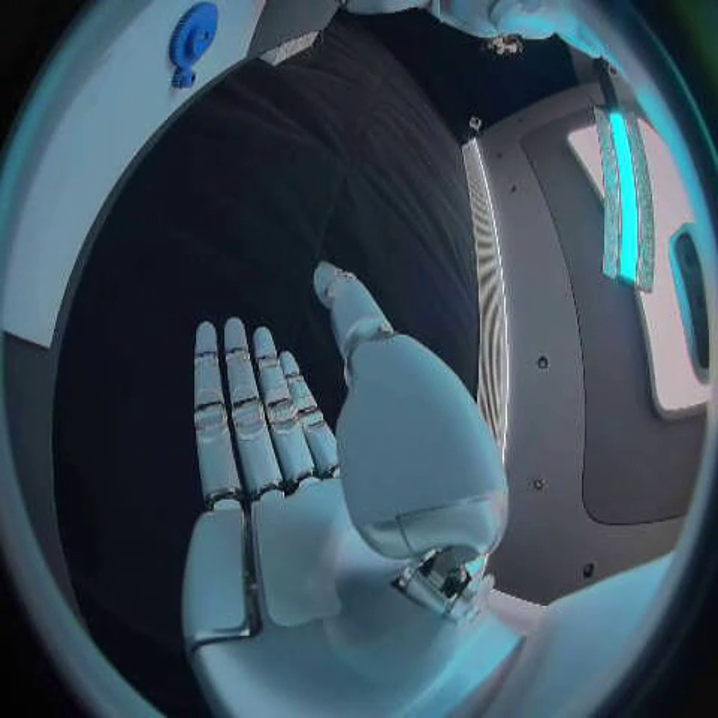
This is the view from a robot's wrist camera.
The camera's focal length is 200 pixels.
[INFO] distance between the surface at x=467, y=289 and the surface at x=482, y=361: 0.4 m.
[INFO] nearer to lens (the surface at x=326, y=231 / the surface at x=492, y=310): The surface at x=326, y=231.
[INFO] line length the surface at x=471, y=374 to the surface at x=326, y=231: 1.2 m.
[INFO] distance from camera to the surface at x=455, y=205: 1.3 m.
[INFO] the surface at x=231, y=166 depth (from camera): 0.4 m.
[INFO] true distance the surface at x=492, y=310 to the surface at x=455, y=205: 0.7 m.
